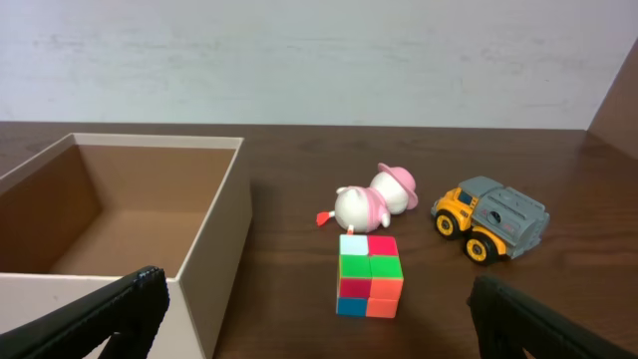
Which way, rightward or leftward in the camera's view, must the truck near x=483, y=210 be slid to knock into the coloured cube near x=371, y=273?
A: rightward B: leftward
B
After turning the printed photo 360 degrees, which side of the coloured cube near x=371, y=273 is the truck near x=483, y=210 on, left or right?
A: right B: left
A
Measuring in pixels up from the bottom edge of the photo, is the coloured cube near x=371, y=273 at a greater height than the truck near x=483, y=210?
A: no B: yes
A
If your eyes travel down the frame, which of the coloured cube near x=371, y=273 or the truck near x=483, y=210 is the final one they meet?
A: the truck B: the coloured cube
B
